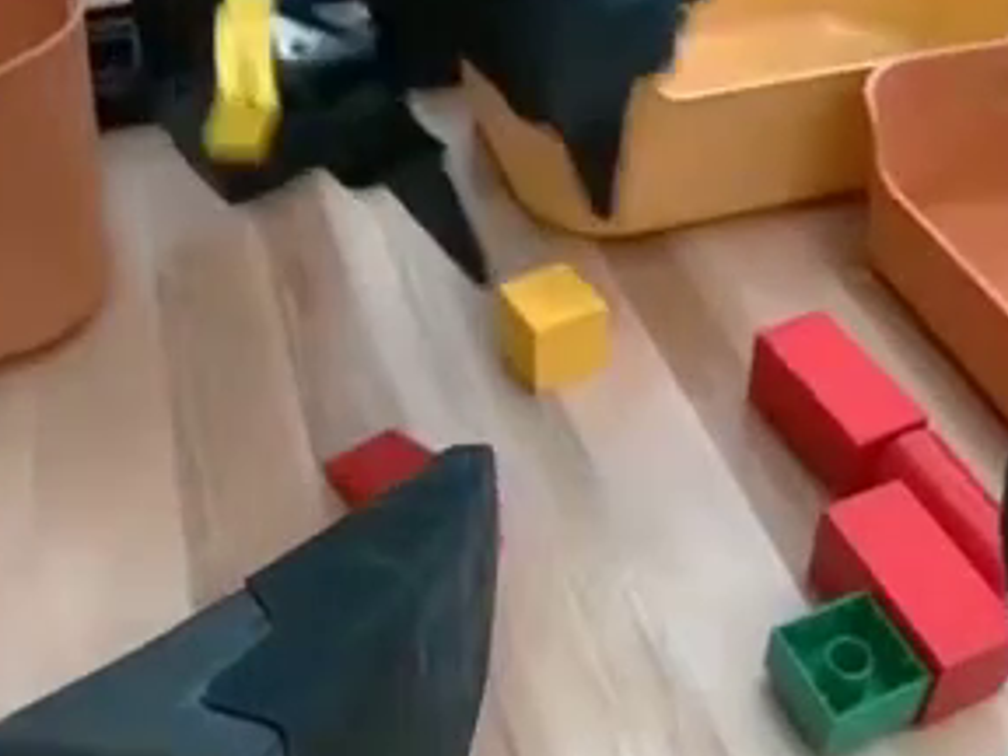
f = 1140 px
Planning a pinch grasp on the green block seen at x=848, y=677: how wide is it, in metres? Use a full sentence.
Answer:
The real-world width of the green block seen at x=848, y=677 is close to 0.039m.
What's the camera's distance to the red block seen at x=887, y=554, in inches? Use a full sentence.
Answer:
From the lens, the red block seen at x=887, y=554 is about 12.8in away.
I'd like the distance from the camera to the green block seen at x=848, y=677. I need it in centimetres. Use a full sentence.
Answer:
Looking through the camera, the green block seen at x=848, y=677 is about 30.4cm away.
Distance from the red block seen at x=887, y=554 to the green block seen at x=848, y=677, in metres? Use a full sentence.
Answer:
A string stretched from the green block seen at x=848, y=677 to the red block seen at x=887, y=554 would measure 0.039m.
